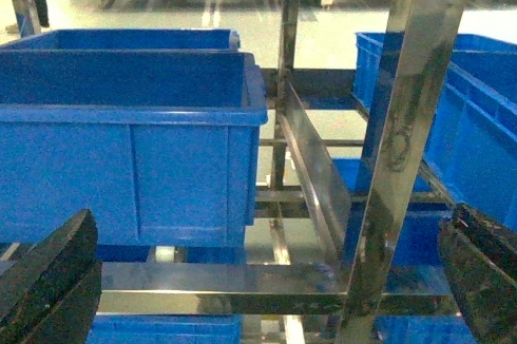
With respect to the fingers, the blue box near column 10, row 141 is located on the left.
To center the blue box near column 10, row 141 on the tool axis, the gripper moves 24cm left and 17cm down.
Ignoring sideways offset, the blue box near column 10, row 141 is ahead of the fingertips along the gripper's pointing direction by 29cm.
